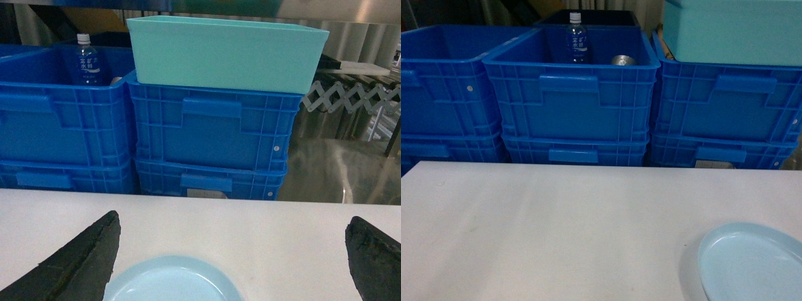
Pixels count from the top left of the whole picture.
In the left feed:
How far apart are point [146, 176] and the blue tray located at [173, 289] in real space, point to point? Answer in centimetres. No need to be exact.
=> 27 cm.
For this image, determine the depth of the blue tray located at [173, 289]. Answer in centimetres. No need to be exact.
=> 35 cm.
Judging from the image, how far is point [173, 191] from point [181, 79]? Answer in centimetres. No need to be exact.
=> 24 cm.
